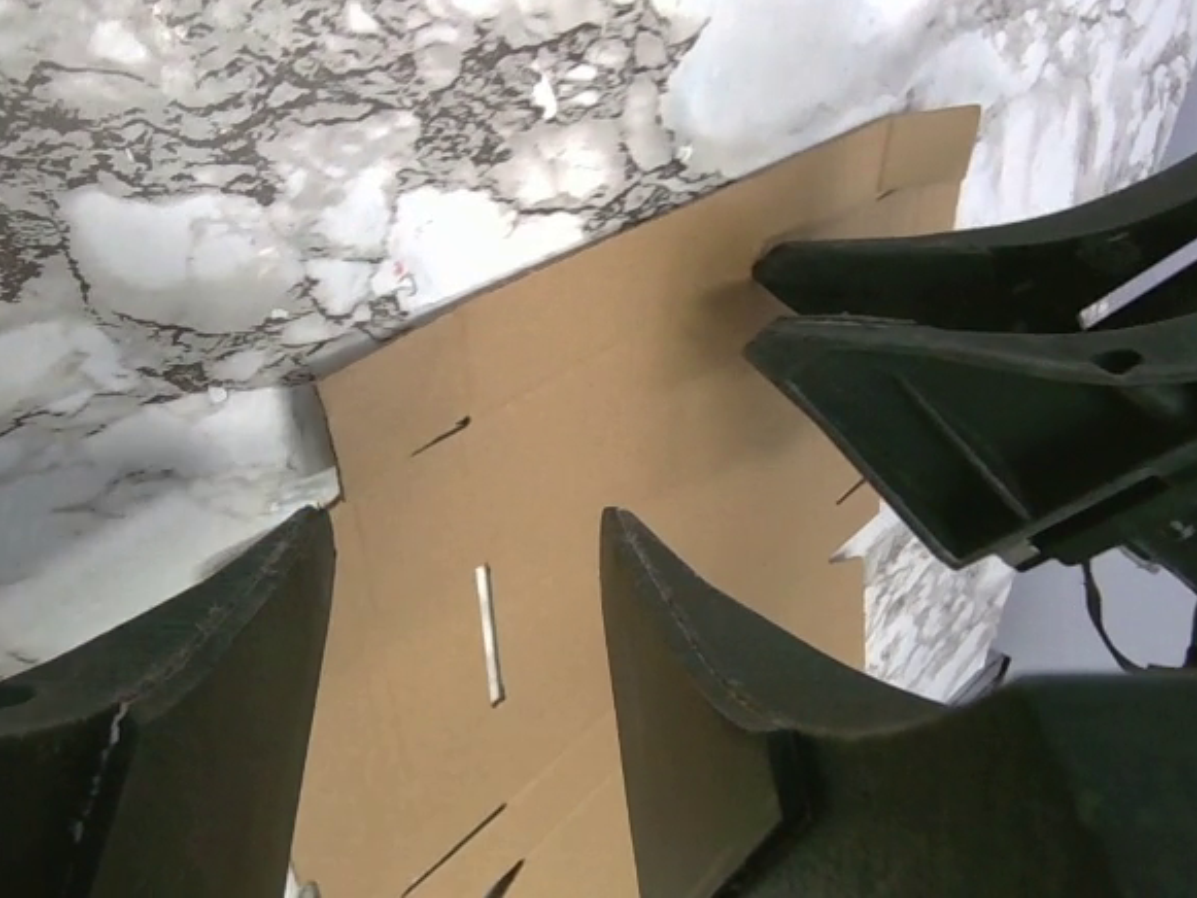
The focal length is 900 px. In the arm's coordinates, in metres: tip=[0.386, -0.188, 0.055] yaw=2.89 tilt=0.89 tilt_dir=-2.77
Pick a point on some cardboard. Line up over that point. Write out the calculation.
Cardboard: at (567, 402)
Where the gripper would land: (323, 453)
Error right in the picture ≈ 0.072 m
Error up in the picture ≈ -0.009 m (measured parallel to the ground, though from here the point appears above the landing spot)
Picture right, in the arm's axes = (cos(yaw), sin(yaw)) = (cos(2.89), sin(2.89)) = (-0.969, 0.249)
Picture up, in the arm's axes = (-sin(yaw), cos(yaw)) = (-0.249, -0.969)
Move = error right × picture right + error up × picture up = 0.072 × (-0.969, 0.249) + (-0.009) × (-0.249, -0.969) = (-0.068, 0.027) m
Goal = tip + move = (0.386, -0.188) + (-0.068, 0.027) = (0.318, -0.161) m
Distance to move = √((-0.068)² + 0.027²) = 0.073 m
Lined up before moving (within 0.02 m)? 0.073 ≥ 0.02, so no
